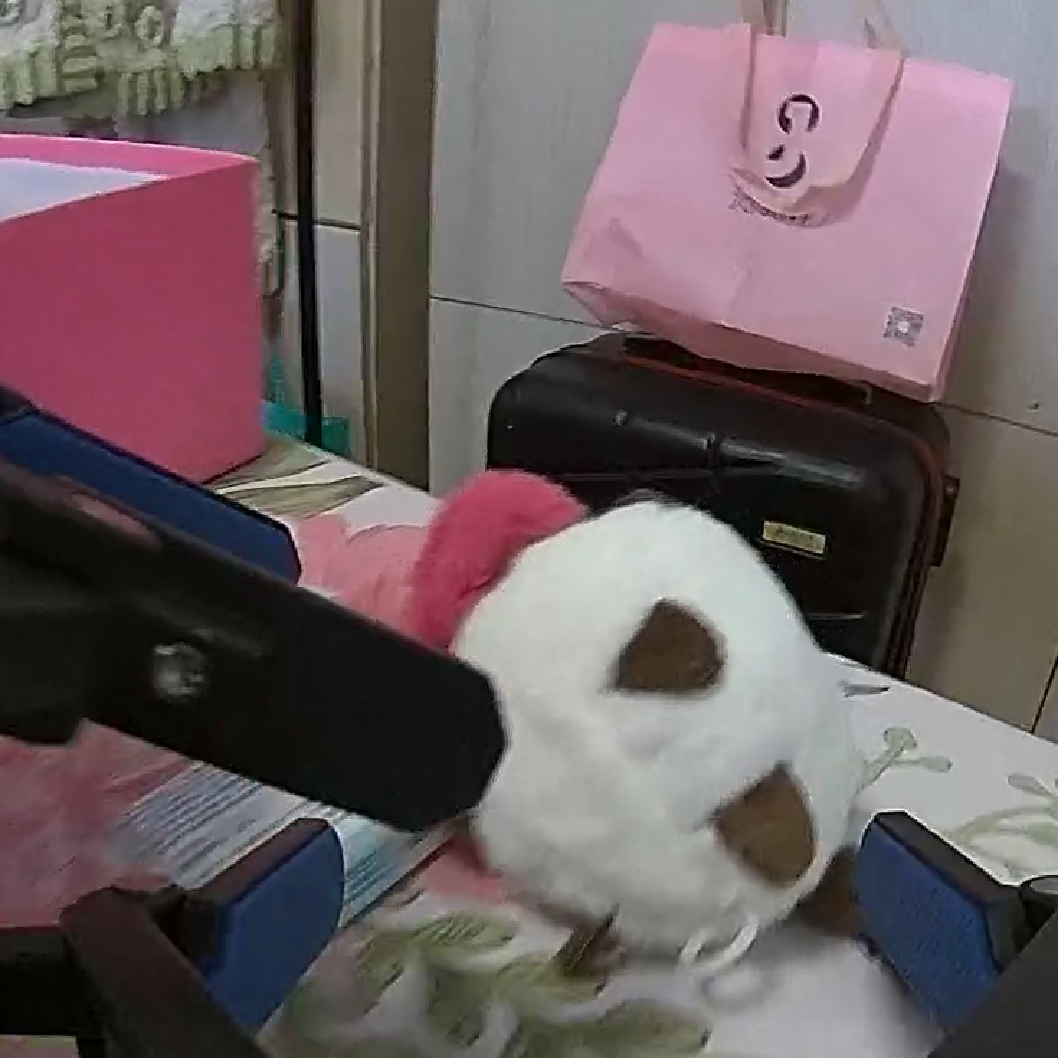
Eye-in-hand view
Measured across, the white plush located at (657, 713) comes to 72 millimeters.
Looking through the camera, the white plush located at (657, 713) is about 176 millimeters away.
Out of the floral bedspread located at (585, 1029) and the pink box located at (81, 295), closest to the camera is the floral bedspread.
